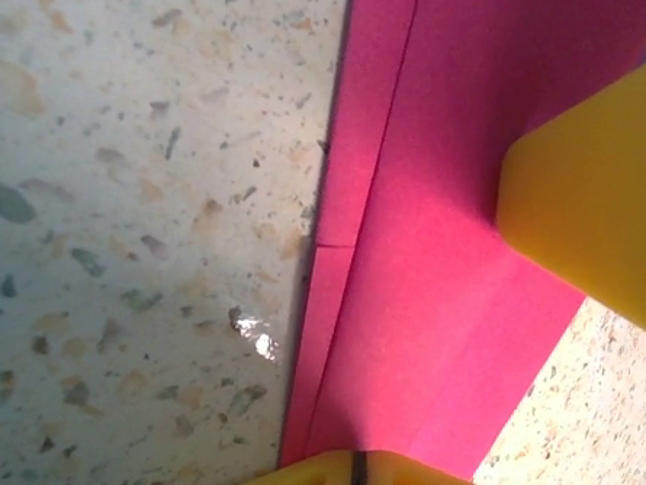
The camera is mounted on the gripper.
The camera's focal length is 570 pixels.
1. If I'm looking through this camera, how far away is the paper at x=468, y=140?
9.0 centimeters
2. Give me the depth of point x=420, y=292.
9.2 centimeters
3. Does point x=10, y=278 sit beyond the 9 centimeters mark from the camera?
no
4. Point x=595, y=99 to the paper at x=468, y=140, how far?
2.3 centimeters
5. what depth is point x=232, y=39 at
6.6 centimeters
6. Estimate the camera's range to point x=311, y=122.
7.5 centimeters
